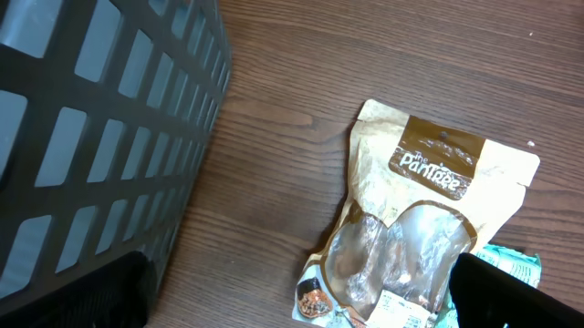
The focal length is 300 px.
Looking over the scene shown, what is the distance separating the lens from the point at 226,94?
307 millimetres

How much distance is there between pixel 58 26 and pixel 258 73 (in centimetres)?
23.3

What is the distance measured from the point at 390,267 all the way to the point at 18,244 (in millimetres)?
250

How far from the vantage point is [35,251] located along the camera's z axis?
0.338ft

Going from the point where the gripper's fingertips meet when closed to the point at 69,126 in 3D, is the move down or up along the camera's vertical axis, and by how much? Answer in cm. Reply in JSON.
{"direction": "up", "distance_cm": 4.7}

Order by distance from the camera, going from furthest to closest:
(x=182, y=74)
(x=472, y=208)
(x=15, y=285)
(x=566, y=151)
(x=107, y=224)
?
(x=566, y=151) > (x=472, y=208) > (x=182, y=74) > (x=107, y=224) > (x=15, y=285)

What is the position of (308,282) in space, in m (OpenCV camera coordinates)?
(0.015, 0.110, 0.276)

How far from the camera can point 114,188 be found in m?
0.142

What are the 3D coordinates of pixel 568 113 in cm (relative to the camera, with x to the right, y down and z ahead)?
(27.4, -5.1, 29.2)

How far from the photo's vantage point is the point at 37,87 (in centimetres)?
8.3

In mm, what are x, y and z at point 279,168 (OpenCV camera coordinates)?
(-14, 3, 303)

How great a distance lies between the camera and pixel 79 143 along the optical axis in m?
0.108

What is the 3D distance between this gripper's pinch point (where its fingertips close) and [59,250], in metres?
0.093

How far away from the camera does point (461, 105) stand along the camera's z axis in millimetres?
297

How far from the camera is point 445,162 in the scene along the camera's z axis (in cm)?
26.1

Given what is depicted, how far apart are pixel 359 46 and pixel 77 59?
26.6cm

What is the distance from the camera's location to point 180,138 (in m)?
0.213

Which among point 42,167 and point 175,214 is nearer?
point 42,167

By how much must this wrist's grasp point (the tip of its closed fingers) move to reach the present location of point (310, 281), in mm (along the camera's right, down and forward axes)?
(17, 75, 180)

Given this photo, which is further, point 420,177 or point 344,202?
point 344,202

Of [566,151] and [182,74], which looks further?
[566,151]

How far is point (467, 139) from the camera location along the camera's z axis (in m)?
0.270

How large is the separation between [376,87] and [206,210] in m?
0.215

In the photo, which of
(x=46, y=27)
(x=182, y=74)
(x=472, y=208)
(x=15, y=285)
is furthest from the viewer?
(x=472, y=208)

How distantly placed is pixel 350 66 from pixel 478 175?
0.516ft

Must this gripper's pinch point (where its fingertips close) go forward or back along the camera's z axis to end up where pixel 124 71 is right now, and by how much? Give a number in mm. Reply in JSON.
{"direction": "forward", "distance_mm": 25}

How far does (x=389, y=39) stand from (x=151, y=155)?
0.255 metres
